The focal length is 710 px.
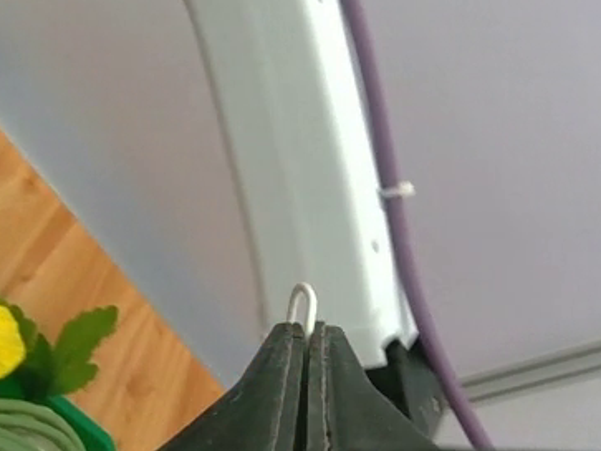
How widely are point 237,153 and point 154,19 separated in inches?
18.73

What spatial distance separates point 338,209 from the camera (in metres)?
0.26

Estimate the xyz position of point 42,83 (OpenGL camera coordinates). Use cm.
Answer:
(-27.1, 14.8, -75.4)

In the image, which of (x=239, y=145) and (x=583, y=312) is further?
(x=583, y=312)

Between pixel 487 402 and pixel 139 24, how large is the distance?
609mm

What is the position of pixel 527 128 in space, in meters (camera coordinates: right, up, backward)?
(0.225, 0.096, -0.709)

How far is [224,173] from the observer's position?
78.6 centimetres

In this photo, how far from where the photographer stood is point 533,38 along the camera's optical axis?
0.66 meters

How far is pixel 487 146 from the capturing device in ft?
2.38

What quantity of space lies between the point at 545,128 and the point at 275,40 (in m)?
0.52

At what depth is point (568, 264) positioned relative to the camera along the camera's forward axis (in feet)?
2.60

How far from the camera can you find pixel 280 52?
257mm

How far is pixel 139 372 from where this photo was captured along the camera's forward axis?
2.551 feet

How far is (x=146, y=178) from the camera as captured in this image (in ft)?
2.63

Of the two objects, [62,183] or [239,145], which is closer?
[239,145]

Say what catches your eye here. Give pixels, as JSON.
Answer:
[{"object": "white wire", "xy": [303, 302]}]

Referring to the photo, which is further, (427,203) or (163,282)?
(163,282)

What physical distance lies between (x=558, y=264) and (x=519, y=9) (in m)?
0.30
